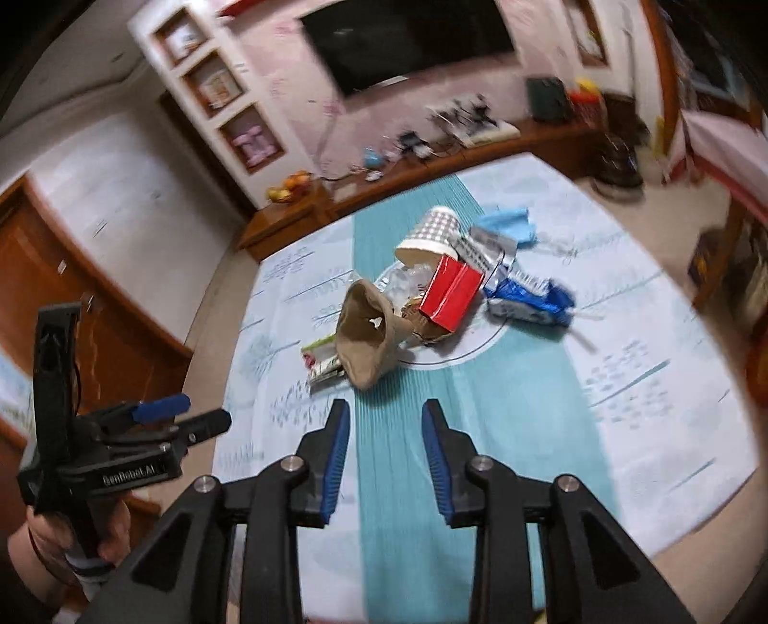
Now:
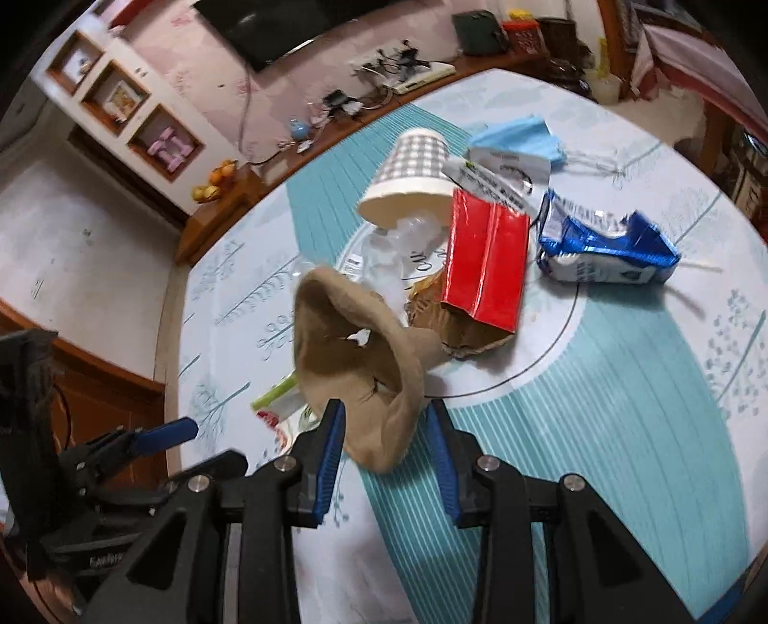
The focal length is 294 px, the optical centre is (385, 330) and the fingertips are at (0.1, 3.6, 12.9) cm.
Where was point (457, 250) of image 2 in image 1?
[433, 286]
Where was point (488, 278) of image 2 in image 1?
[446, 303]
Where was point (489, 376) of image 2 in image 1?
[438, 357]
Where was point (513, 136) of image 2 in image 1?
[504, 220]
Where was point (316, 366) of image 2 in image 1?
[348, 333]
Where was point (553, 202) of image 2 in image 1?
[498, 268]
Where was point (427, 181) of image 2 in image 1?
[436, 244]
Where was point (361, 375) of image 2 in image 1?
[371, 342]
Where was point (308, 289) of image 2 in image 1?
[355, 289]
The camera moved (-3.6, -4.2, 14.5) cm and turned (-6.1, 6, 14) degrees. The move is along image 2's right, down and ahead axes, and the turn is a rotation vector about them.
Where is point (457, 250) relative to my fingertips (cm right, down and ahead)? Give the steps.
Same point in image 1: (433, 286)
Lens distortion: small
Without the rotation = (433, 286) rotated by (6.1, -6, -14) degrees = (387, 247)
Parallax in x = 387 − 457 = -70 px
Pixels from centre = 387 − 385 = 2 px
Depth = (focal length × move right − pixels from centre × move ahead) / parallax = (294 × (-3.6) − 2 × 14.5) / (-70) = (-1058.4 − 29) / (-70) = -1087.4 / (-70) = 15.5 cm
Right of the camera ≈ 4.0 cm
Down from the camera ≈ -4.5 cm
Offset = (right, down, depth) − fingertips = (4.0, -4.5, 15.5) − (0.1, 3.6, 12.9) = (3.9, -8.1, 2.6) cm
Between the fingers? no
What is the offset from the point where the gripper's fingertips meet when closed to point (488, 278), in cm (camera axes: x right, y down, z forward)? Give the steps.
Same point in image 1: (446, 303)
Lens distortion: small
Without the rotation = (446, 303) rotated by (6.1, -6, -14) degrees = (403, 262)
Parallax in x = 403 − 488 = -85 px
Pixels from centre = 403 − 385 = 18 px
Depth = (focal length × move right − pixels from centre × move ahead) / parallax = (294 × (-3.6) − 18 × 14.5) / (-85) = (-1058.4 − 261) / (-85) = -1319.4 / (-85) = 15.5 cm
Right of the camera ≈ 5.8 cm
Down from the camera ≈ -2.9 cm
Offset = (right, down, depth) − fingertips = (5.8, -2.9, 15.5) − (0.1, 3.6, 12.9) = (5.7, -6.5, 2.6) cm
Between the fingers? no
